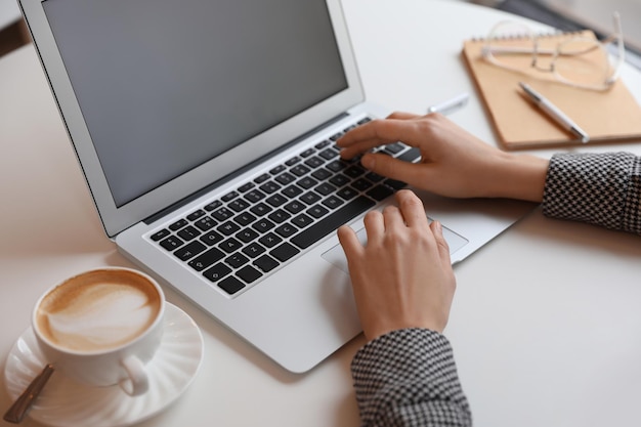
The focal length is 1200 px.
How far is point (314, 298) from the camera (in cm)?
101.5
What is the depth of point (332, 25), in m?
1.211
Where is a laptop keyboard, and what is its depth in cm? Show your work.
Pixel: (278, 214)
Edge pixels: (177, 259), (417, 148)
Span in the image = √((417 - 177)² + (259 - 148)²) = 264 px
Actual span ≈ 24.1 cm
Depth = focal length · actual span / span in the image = 1200 · 24.1 / 264 = 109.5 cm
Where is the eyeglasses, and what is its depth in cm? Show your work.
Pixel: (557, 55)
Edge pixels: (484, 44), (621, 63)
Span in the image = √((621 - 484)² + (63 - 44)²) = 138 px
Actual span ≈ 15.5 cm
Depth = focal length · actual span / span in the image = 1200 · 15.5 / 138 = 134.8 cm
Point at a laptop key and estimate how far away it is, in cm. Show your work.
Pixel: (332, 222)
Edge pixels: (294, 244), (371, 199)
Span in the image = √((371 - 294)² + (244 - 199)²) = 89 px
Actual span ≈ 8.1 cm
Depth = focal length · actual span / span in the image = 1200 · 8.1 / 89 = 109.2 cm
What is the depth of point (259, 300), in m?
1.014
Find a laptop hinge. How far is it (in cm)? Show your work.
Pixel: (241, 170)
Edge pixels: (142, 221), (347, 113)
Span in the image = √((347 - 142)² + (221 - 113)²) = 232 px
Actual span ≈ 21.4 cm
Depth = focal length · actual span / span in the image = 1200 · 21.4 / 232 = 110.7 cm
